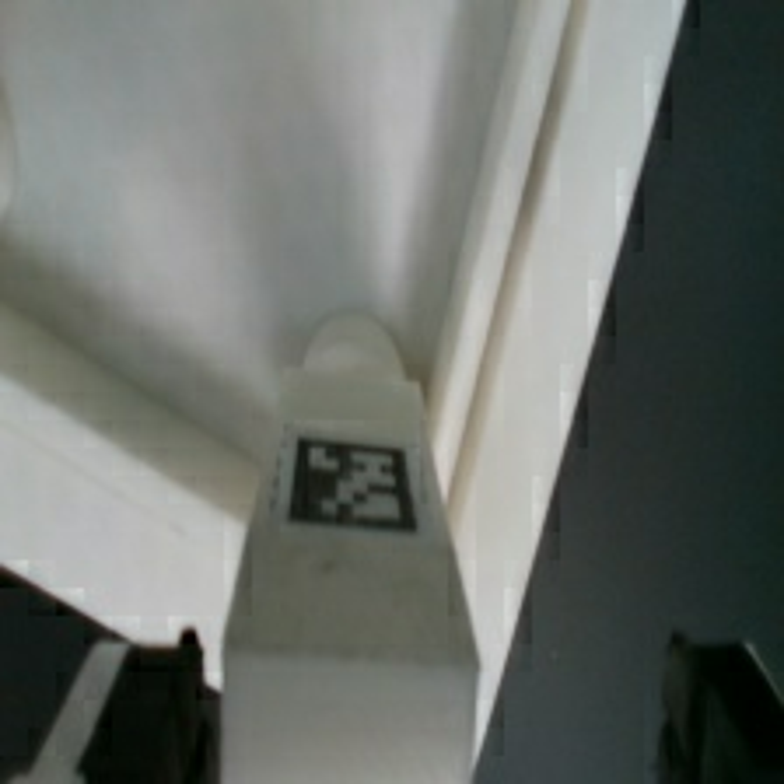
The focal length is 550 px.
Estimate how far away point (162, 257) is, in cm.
15.1
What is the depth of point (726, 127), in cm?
15.8
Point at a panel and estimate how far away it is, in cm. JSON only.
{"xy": [211, 211], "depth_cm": 15.1}
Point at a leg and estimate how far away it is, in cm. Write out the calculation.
Position in the image: (348, 561)
Endpoints: (246, 551), (453, 551)
Size in pixels = 453 − 246 = 207 px
Real size ≈ 2.9 cm
Depth = focal length × real size ÷ size in pixels = 550 × 2.9 ÷ 207 = 7.7 cm
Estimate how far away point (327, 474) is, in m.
0.090
